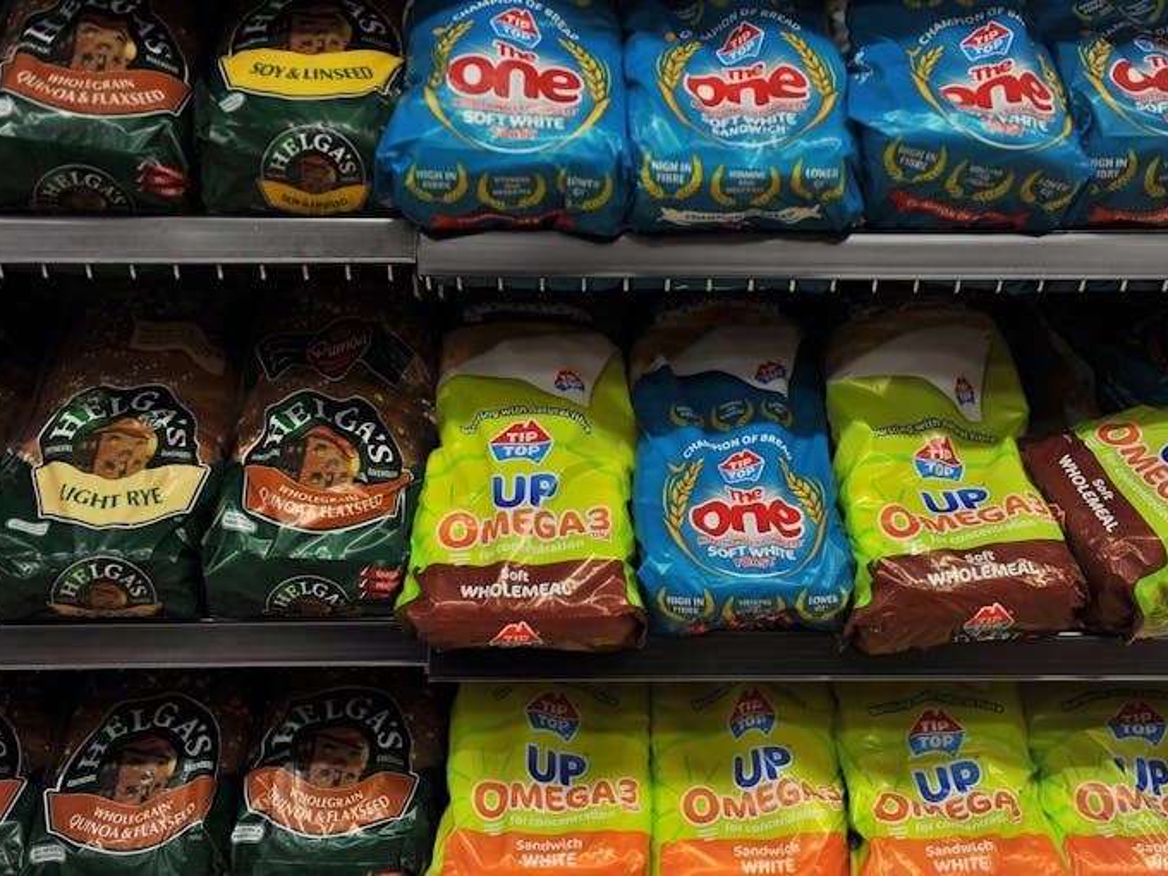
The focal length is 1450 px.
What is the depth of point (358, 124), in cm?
78.6
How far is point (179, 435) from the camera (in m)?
0.857
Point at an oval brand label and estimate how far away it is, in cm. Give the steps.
Pixel: (138, 777)
Edge pixels: (59, 837), (213, 718)
Size in the image = √((213 - 59)² + (837 - 718)²) = 195 px
Real size ≈ 11.8 cm
Distance = focal length · real size / size in the image = 1450 · 11.8 / 195 = 87.7 cm
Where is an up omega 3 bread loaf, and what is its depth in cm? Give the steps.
Pixel: (942, 486)
Edge pixels: (894, 311), (983, 638)
Size in the image = √((983 - 894)² + (638 - 311)²) = 339 px
Real size ≈ 19.7 cm
Distance = focal length · real size / size in the image = 1450 · 19.7 / 339 = 84.3 cm
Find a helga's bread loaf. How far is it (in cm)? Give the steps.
Pixel: (115, 468)
Edge pixels: (57, 615), (184, 296)
Size in the image = √((184 - 57)² + (615 - 296)²) = 343 px
Real size ≈ 19.9 cm
Distance = focal length · real size / size in the image = 1450 · 19.9 / 343 = 84.1 cm
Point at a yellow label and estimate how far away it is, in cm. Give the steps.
Pixel: (310, 73)
Edge pixels: (224, 73), (397, 71)
Size in the image = √((397 - 224)² + (73 - 71)²) = 173 px
Real size ≈ 9.6 cm
Distance = focal length · real size / size in the image = 1450 · 9.6 / 173 = 80.5 cm
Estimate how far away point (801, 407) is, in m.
0.893
